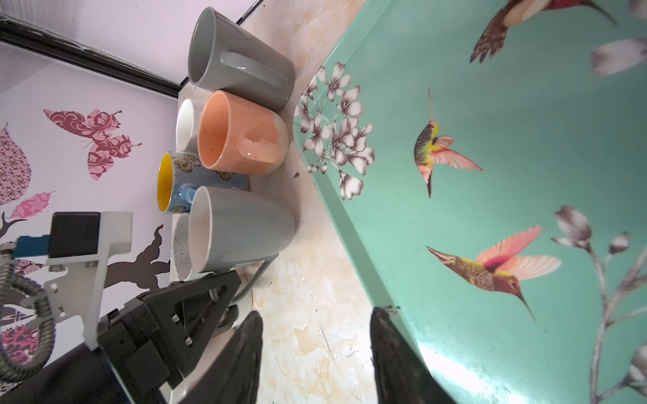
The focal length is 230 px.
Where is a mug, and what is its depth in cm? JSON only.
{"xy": [241, 231], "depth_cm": 23.1}
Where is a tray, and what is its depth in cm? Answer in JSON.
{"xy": [525, 104], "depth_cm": 14.8}
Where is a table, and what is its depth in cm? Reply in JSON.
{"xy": [315, 245], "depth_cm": 27.5}
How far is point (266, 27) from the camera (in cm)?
37.5
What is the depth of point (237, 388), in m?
0.068
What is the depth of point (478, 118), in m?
0.165
